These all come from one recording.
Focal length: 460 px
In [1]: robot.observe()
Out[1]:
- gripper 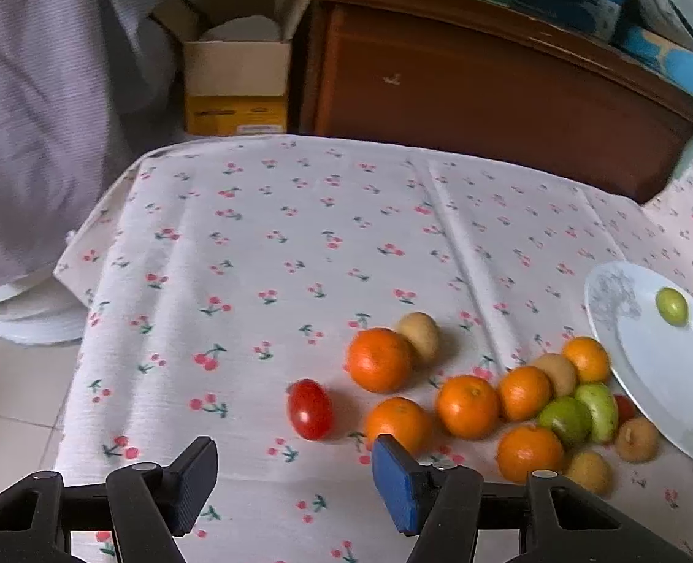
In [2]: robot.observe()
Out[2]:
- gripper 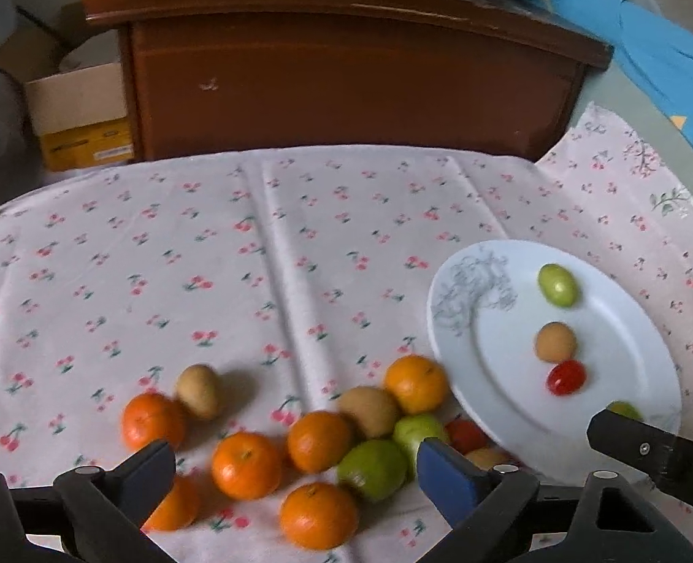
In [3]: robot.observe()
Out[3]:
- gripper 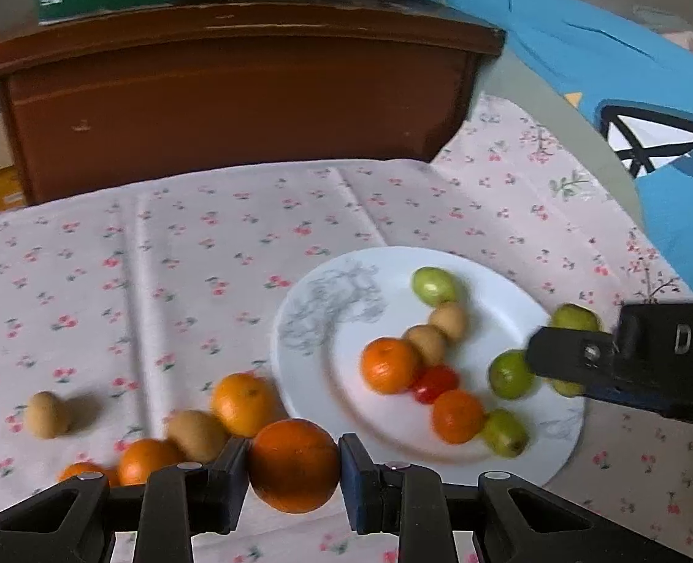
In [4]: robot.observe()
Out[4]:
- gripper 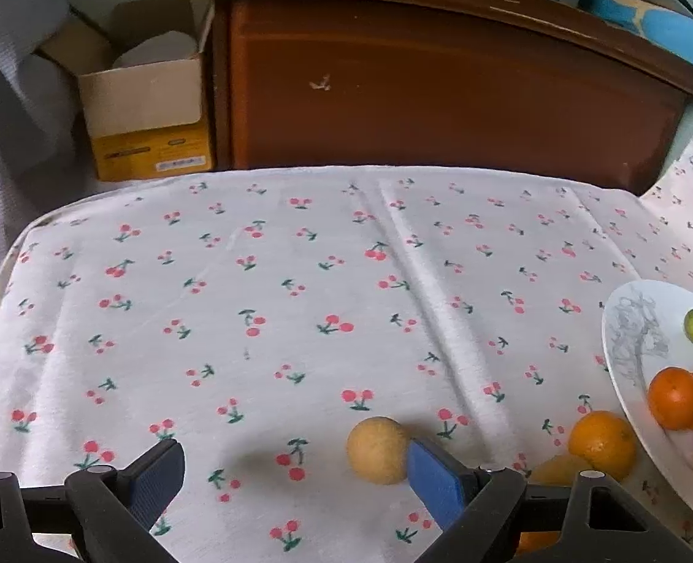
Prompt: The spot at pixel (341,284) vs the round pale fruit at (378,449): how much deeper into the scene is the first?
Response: 3.7 inches

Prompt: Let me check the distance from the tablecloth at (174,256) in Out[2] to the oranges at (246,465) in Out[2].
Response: 6.8 inches

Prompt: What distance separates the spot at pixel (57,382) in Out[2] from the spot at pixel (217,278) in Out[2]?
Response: 4.9 inches

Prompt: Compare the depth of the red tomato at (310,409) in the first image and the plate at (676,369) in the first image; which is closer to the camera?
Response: The red tomato

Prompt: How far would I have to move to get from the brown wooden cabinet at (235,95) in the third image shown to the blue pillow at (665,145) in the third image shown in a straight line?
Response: 13.9 inches

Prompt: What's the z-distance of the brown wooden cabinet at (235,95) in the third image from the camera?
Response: 14.8 inches

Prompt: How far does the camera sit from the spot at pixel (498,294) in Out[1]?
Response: 12.2 inches

